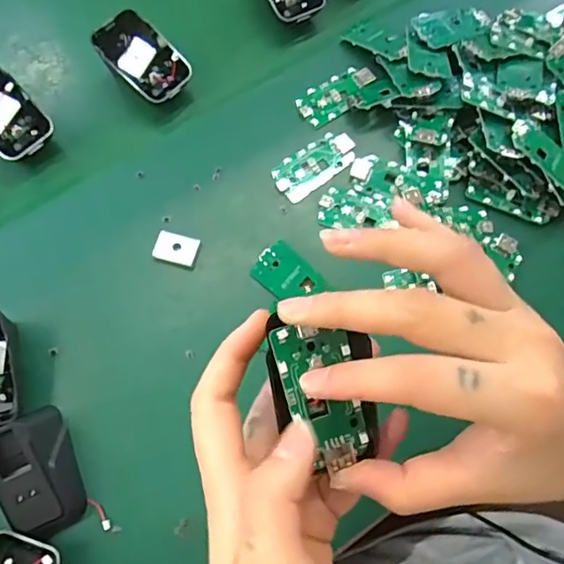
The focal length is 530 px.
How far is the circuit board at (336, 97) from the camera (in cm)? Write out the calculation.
Edge pixels: (300, 115), (374, 75)
Physical size ≈ 6.4 cm
Apparent size = √((374 − 300)² + (115 − 75)²) = 84 px
Depth = focal length × physical size ÷ apparent size = 530 × 6.4 ÷ 84 = 40.4 cm
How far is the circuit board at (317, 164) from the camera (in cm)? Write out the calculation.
Edge pixels: (277, 190), (350, 137)
Physical size ≈ 6.6 cm
Apparent size = √((350 − 277)² + (190 − 137)²) = 90 px
Depth = focal length × physical size ÷ apparent size = 530 × 6.6 ÷ 90 = 38.9 cm
